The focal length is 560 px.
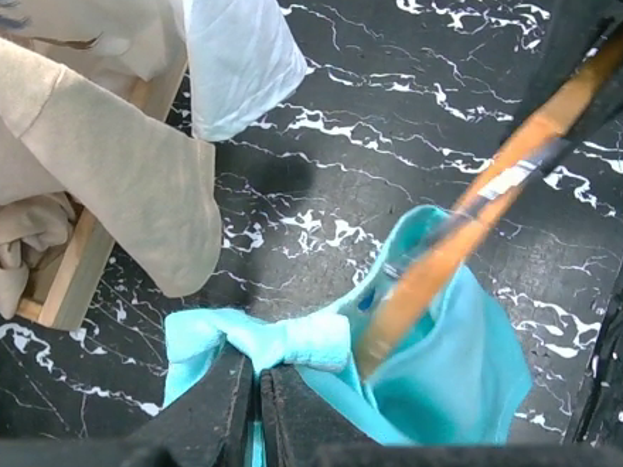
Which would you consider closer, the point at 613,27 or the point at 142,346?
the point at 613,27

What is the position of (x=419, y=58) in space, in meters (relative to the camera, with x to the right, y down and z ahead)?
(0.106, -0.172, 0.573)

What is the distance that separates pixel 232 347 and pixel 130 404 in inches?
16.85

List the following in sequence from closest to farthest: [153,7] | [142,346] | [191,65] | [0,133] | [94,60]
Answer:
[0,133] < [191,65] < [153,7] < [94,60] < [142,346]

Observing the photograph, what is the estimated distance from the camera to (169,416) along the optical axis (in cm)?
8.5

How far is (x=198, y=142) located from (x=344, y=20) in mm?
279

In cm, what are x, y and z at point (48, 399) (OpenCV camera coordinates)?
(-25.7, 16.2, 51.1)

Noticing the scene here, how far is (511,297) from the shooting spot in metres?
0.509

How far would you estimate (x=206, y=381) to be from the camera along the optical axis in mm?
103

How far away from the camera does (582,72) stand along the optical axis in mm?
222

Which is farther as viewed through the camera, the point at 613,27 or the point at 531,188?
the point at 531,188

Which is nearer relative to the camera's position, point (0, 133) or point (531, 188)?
point (0, 133)

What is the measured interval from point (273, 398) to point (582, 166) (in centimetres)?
51.4

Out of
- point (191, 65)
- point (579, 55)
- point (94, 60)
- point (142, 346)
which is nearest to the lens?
point (579, 55)

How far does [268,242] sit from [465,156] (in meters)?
0.203

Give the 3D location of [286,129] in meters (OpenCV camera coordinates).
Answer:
(-0.026, -0.103, 0.564)

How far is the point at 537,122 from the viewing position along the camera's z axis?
0.179 metres

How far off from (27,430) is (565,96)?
1.734 ft

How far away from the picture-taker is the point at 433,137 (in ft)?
1.808

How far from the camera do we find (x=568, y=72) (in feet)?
0.714

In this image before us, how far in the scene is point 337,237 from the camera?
0.533 m

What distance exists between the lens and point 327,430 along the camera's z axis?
82 millimetres
